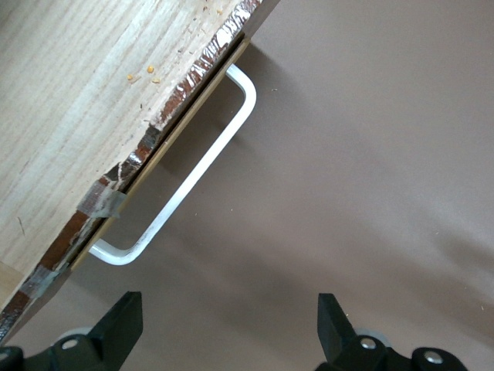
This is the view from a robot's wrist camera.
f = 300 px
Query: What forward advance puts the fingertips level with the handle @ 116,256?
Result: 5.2 centimeters.
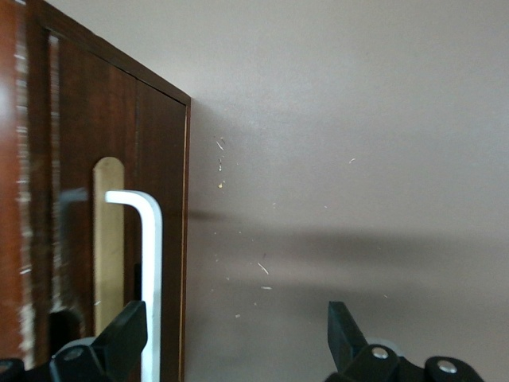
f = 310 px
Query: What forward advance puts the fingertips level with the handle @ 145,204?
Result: 1.7 centimeters.
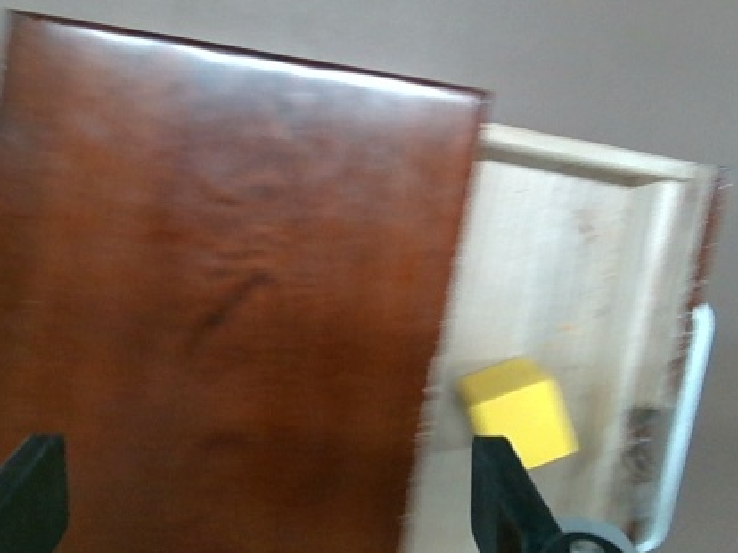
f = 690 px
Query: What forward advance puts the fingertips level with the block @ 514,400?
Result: 24.0 centimeters.
